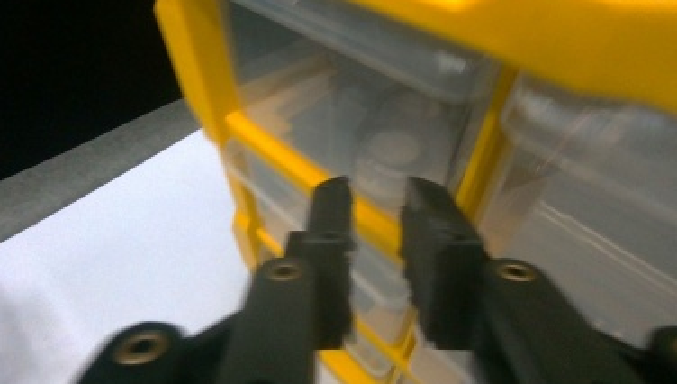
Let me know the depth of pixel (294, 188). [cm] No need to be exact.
17 cm

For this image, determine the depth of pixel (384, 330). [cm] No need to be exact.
20 cm

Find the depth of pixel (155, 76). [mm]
1317 mm

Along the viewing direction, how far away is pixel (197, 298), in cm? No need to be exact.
35 cm

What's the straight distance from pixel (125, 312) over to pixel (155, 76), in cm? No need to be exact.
117 cm

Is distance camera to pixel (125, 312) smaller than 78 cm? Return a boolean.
True

